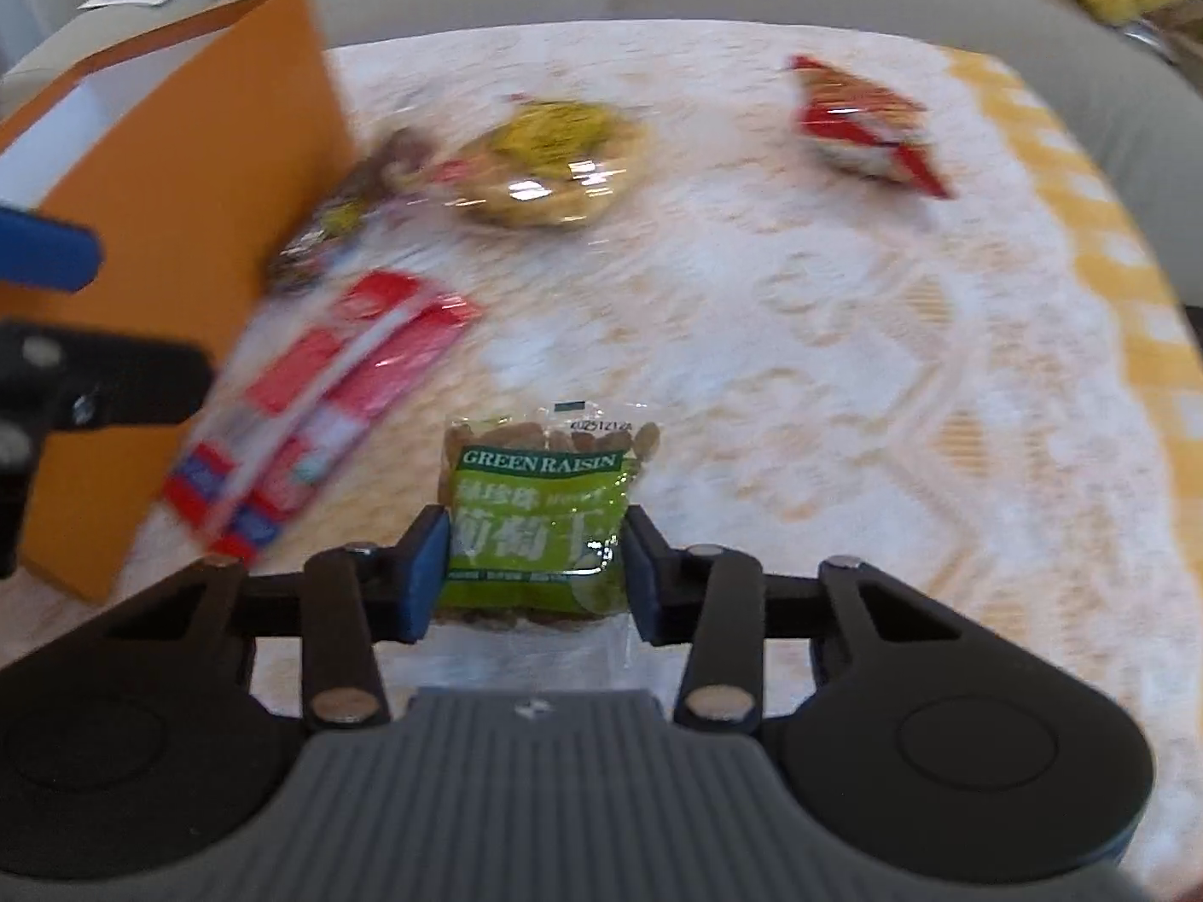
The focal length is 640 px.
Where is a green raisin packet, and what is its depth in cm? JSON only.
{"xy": [537, 519], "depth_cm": 13.5}
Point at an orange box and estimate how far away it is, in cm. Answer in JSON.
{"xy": [187, 271], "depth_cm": 23.6}
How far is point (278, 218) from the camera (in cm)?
29.4
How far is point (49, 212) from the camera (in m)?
0.164
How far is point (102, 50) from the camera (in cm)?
32.5
